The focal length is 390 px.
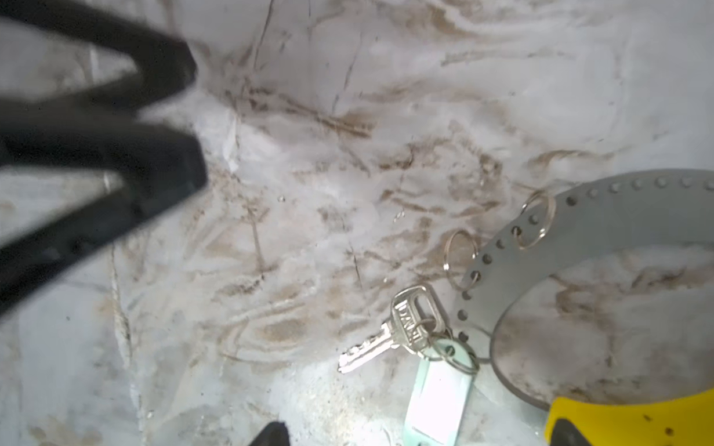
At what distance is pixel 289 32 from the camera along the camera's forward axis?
0.719 ft

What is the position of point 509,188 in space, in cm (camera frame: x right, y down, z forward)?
(6.5, -1.4, 15.7)

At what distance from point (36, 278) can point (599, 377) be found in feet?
0.55

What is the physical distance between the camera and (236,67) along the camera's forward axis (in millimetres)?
232

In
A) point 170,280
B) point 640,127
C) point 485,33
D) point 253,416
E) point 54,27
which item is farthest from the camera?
point 170,280

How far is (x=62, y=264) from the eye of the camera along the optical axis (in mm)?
94

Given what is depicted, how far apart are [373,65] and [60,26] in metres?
0.12

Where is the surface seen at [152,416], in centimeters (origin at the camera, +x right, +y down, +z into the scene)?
(-10.3, 9.4, 22.4)

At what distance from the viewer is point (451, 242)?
0.17 metres

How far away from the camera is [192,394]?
0.704 ft

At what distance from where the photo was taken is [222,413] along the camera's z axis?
0.20m

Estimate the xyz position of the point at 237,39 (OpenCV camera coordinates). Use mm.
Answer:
(-65, -98, 235)

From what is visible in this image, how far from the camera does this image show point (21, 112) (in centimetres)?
7.7

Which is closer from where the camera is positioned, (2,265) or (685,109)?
(2,265)

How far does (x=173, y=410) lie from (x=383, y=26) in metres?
0.21

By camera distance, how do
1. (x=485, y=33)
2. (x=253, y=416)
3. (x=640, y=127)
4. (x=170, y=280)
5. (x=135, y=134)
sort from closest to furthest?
(x=135, y=134) → (x=640, y=127) → (x=485, y=33) → (x=253, y=416) → (x=170, y=280)

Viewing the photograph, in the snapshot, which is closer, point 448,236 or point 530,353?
point 530,353

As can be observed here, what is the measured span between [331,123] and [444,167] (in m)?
0.06

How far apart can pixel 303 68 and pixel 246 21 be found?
0.05 meters

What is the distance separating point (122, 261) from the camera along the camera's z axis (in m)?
0.25

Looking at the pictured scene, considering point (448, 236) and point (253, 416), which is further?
point (253, 416)

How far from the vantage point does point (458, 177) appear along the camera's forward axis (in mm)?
168

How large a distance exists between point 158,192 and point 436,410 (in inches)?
4.99
